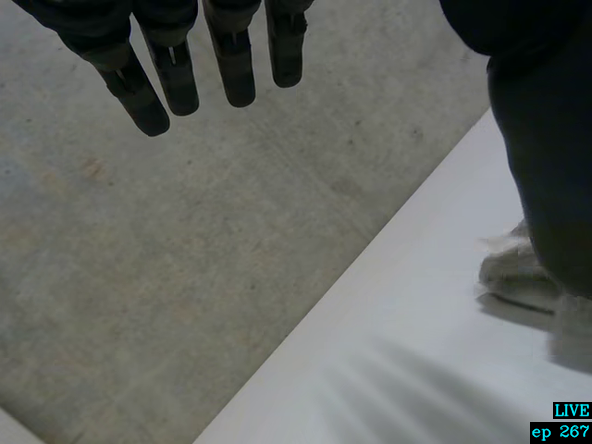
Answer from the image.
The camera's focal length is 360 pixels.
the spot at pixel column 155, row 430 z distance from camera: 0.56 m
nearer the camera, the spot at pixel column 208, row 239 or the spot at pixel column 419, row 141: the spot at pixel column 208, row 239
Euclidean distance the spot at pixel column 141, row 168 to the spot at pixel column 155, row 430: 0.41 m
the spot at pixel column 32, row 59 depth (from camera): 0.55 m
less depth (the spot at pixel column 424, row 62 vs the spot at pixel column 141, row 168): the spot at pixel column 141, row 168
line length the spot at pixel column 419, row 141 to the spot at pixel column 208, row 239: 0.44 m
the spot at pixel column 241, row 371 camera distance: 0.59 m
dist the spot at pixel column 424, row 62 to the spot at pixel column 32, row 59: 0.68 m
